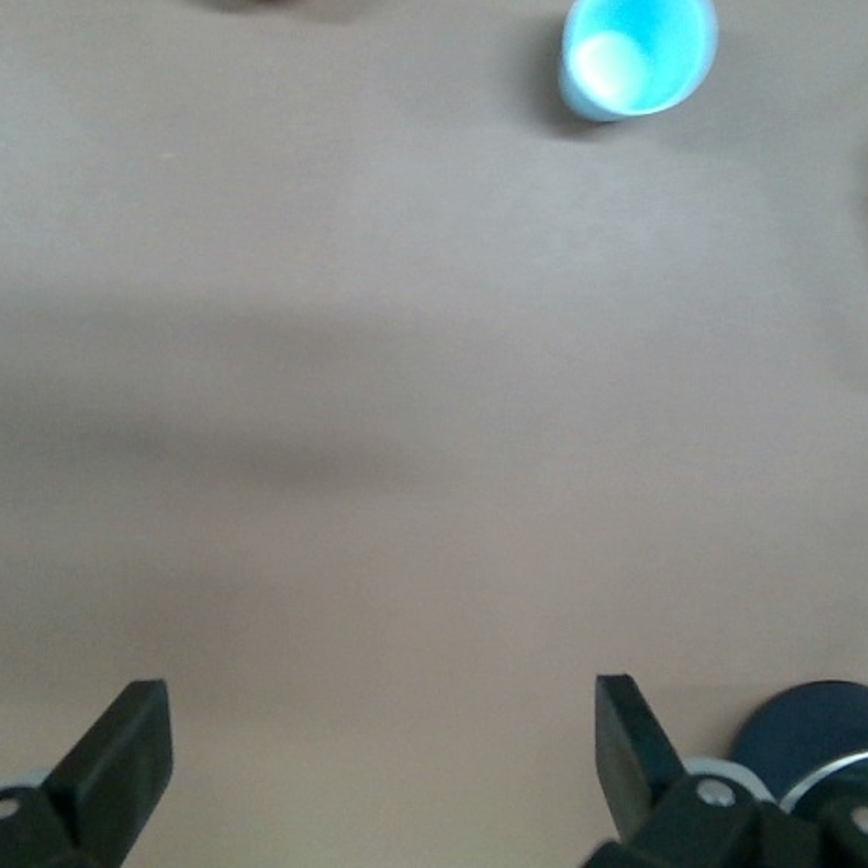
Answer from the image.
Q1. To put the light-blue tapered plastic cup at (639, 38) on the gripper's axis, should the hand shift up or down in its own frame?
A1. Up.

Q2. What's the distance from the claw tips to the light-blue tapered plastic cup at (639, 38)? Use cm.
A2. 44.5 centimetres.

